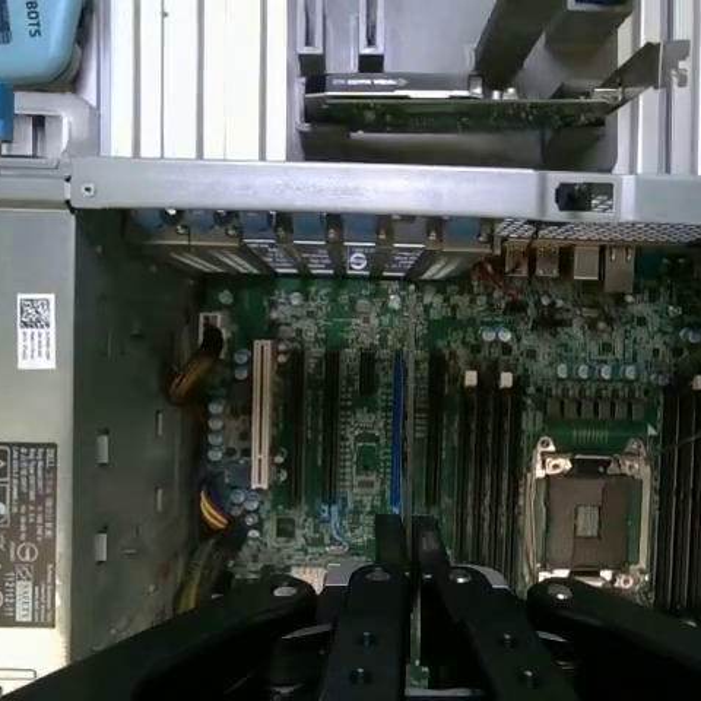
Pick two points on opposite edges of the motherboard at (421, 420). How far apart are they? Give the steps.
Physical span ≈ 27.4 cm
Opposite edges: (206, 417), (661, 425)
Span in pixels = sqrt((661 - 206)^2 + (425 - 417)^2) = 455 px
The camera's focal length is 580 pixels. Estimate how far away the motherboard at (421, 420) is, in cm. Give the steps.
Depth = focal length * physical span / span in pixels = 580 * 27.4 / 455 = 34.9 cm
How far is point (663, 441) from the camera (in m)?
0.348
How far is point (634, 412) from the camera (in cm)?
34.2
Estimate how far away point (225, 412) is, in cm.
34.3
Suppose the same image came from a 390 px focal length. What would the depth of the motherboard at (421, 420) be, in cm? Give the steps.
Depth = focal length * physical span / span in pixels = 390 * 27.4 / 455 = 23.5 cm
